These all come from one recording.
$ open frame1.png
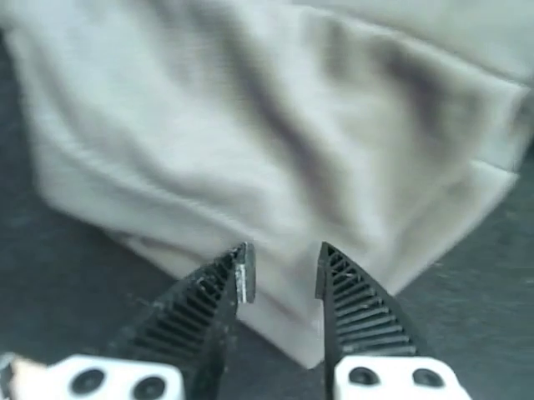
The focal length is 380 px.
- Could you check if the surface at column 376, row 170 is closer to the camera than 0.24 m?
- yes
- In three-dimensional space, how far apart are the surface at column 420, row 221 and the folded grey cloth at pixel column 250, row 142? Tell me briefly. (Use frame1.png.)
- approx 0.071 m
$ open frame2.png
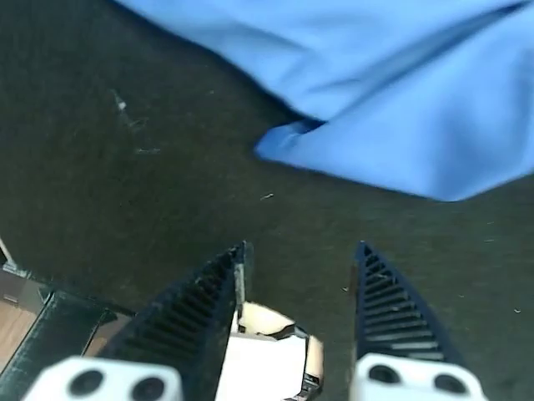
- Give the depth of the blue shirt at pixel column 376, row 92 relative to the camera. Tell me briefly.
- Somewhere near 0.162 m.
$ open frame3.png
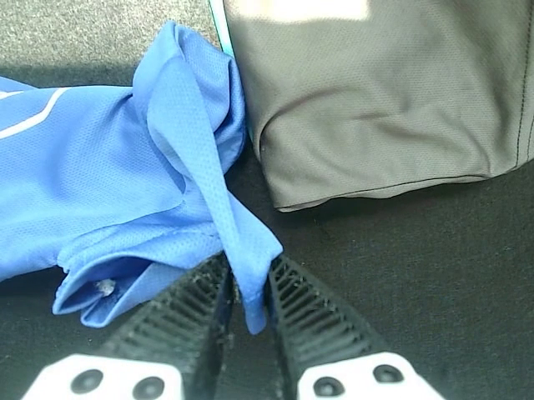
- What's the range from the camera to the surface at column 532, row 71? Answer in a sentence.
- The depth is 0.190 m.
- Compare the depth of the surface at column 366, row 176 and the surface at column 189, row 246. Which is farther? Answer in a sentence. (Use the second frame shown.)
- The surface at column 189, row 246 sits farther back.
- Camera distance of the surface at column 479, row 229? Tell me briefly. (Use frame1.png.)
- Maybe 0.145 m.
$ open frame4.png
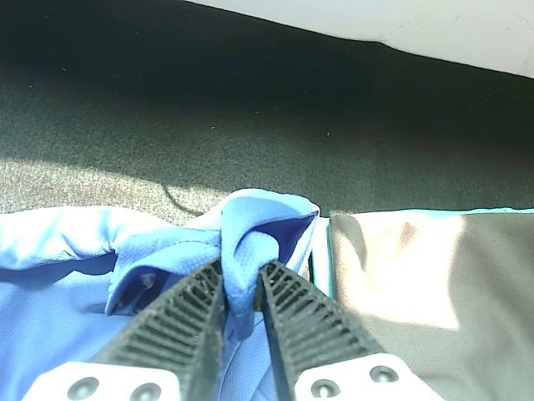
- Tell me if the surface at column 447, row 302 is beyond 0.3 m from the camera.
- no
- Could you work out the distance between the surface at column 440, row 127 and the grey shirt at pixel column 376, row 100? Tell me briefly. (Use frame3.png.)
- Just about 0.039 m.
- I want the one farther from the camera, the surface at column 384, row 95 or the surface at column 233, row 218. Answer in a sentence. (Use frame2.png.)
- I'd go with the surface at column 233, row 218.
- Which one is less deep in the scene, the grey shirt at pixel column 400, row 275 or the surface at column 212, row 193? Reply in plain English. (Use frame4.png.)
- The grey shirt at pixel column 400, row 275, by the look of it.
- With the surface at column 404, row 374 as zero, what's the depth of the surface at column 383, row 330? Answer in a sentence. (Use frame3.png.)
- The surface at column 383, row 330 is 0.186 m farther back.
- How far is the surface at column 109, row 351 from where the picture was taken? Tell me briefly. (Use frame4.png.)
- Roughly 0.085 m from the viewpoint.
